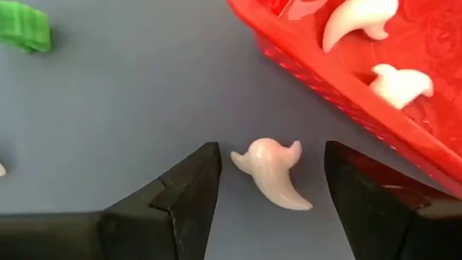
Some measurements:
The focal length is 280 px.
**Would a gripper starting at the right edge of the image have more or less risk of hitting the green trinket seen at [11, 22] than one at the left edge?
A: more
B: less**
B

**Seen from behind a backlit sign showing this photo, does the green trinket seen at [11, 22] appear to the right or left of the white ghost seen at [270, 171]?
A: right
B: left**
A

